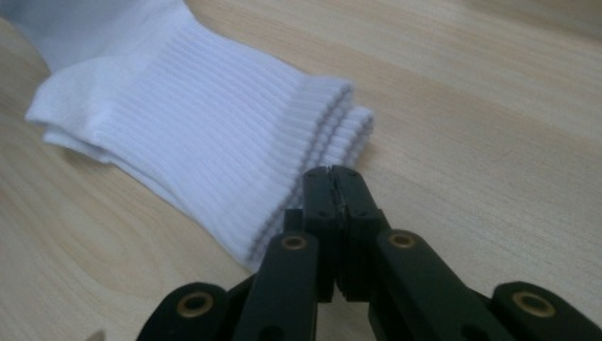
### What is the depth value of the point at (208, 130)?
12.7 cm

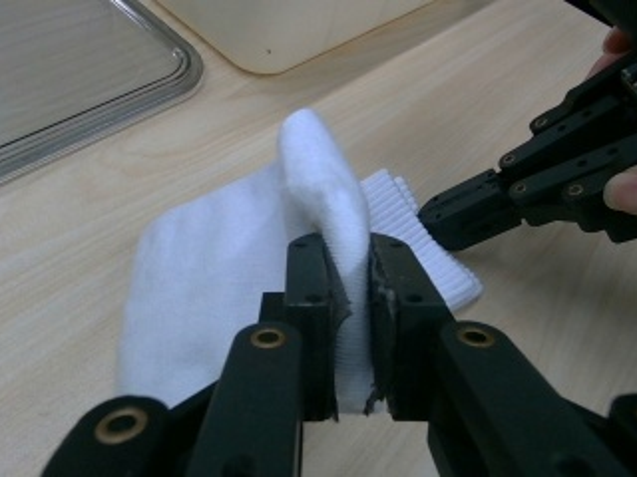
### What is the depth value of the point at (618, 76)?
14.9 cm

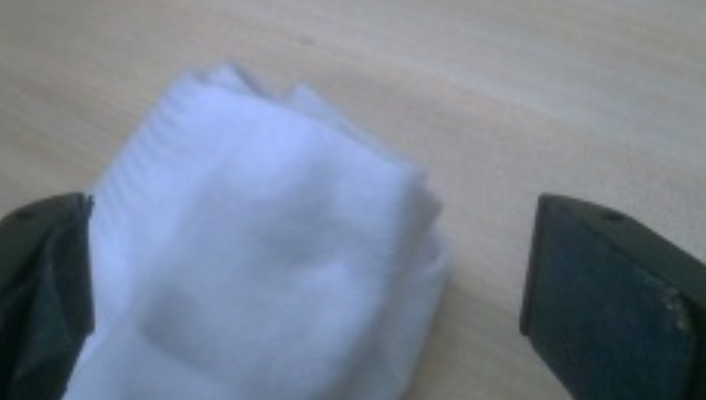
### What is the depth value of the point at (392, 117)?
15.8 cm

